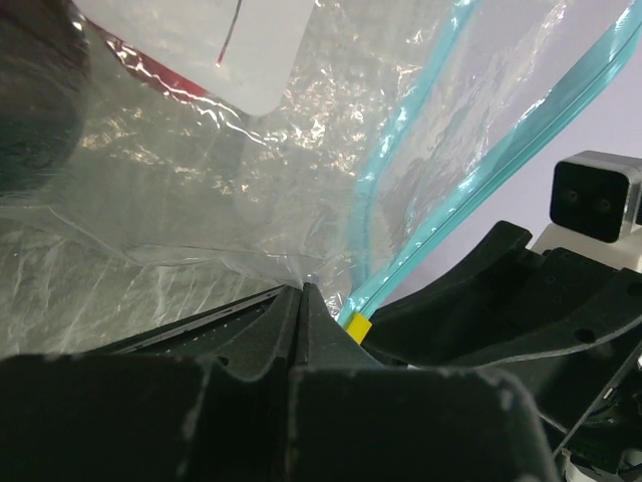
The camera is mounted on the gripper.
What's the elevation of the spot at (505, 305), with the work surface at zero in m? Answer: 0.203 m
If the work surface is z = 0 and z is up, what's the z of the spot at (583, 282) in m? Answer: 0.232 m
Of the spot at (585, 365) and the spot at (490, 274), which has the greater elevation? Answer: The spot at (585, 365)
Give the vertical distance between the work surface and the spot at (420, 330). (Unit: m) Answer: 0.167 m
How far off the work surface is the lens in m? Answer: 0.177 m
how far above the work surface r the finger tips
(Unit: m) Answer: 0.126 m
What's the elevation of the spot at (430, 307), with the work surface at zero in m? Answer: 0.167 m
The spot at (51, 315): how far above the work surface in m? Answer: 0.000 m
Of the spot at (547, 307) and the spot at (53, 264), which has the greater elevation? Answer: The spot at (547, 307)
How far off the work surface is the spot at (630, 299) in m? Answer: 0.243 m
